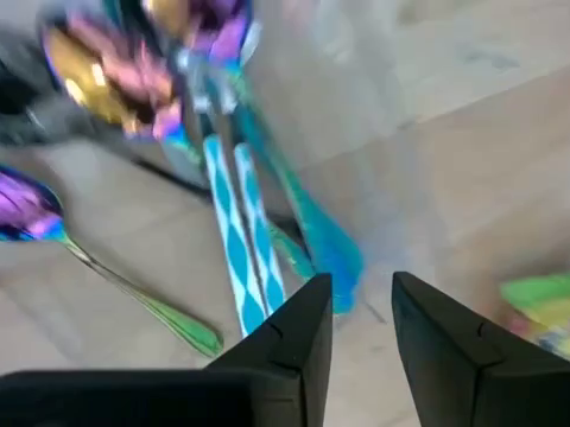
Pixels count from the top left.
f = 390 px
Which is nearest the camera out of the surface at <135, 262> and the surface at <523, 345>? The surface at <523, 345>
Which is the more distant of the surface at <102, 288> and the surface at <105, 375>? The surface at <102, 288>
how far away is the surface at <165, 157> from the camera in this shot Approximately 15.9 cm
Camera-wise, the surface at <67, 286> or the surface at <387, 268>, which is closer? The surface at <67, 286>
